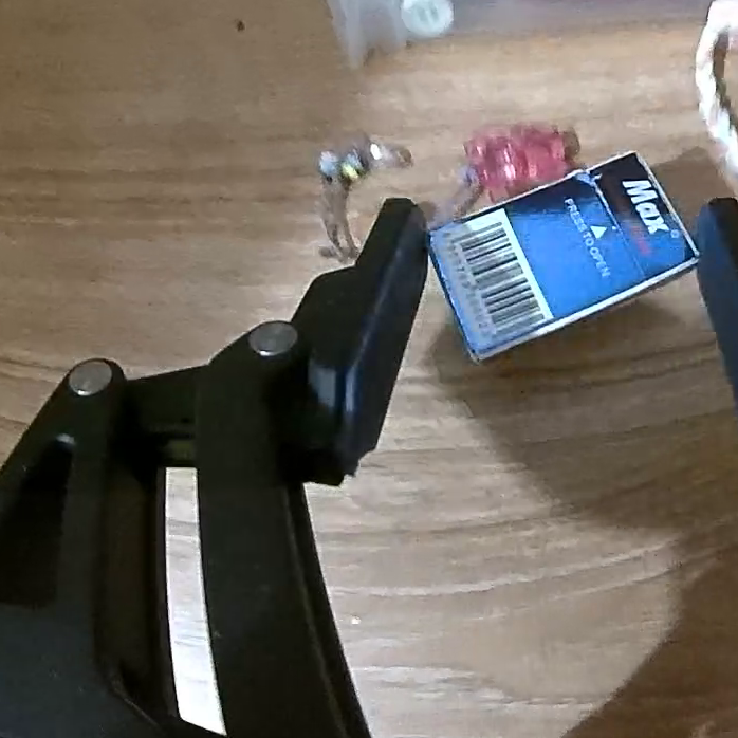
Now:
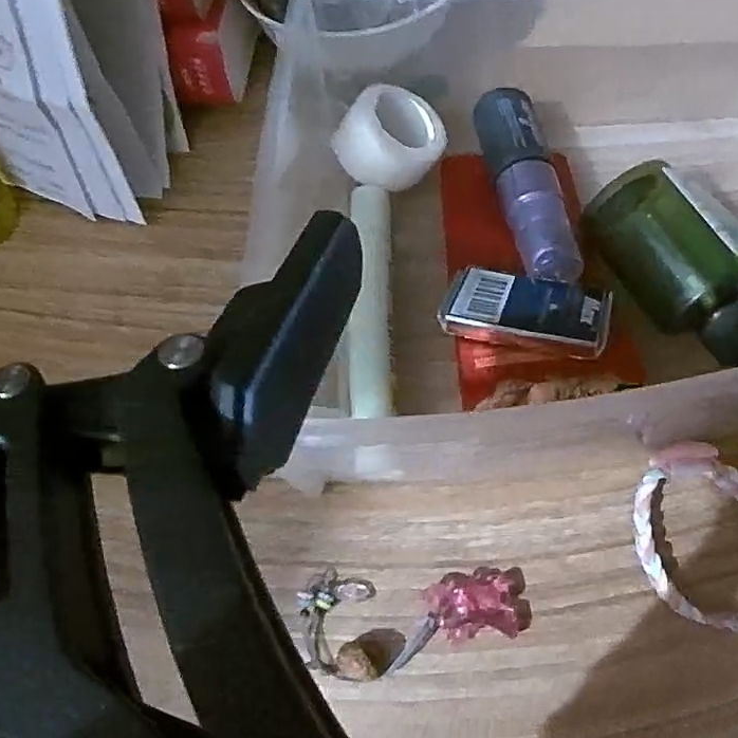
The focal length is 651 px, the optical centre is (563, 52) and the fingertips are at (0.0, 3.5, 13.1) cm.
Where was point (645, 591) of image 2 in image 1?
[712, 157]
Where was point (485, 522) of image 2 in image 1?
[537, 83]
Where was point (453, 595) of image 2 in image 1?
[500, 154]
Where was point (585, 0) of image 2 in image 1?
out of view
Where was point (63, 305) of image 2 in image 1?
out of view
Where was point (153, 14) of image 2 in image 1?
out of view
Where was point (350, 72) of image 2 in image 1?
out of view
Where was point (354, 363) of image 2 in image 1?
out of view
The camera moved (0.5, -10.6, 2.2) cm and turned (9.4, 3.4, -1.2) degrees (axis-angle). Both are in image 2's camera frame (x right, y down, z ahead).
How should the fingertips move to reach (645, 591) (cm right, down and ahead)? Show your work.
In image 1: (712, 157)
Lens distortion: too large to triangulate
Depth ≈ 14.7 cm
Right of the camera ≈ 2.5 cm
Down from the camera ≈ 16.5 cm
Offset = (right, down, depth) - fingertips = (2.5, 16.5, 14.7) - (0.0, 3.5, 13.1) = (2.5, 13.0, 1.6) cm
Between the fingers? no
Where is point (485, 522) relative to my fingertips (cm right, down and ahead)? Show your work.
In image 1: (537, 83)
Lens distortion: too large to triangulate
Depth ≈ 16.1 cm
Right of the camera ≈ -2.4 cm
Down from the camera ≈ 14.5 cm
Offset = (right, down, depth) - fingertips = (-2.4, 14.5, 16.1) - (0.0, 3.5, 13.1) = (-2.4, 11.0, 3.0) cm
Between the fingers? no
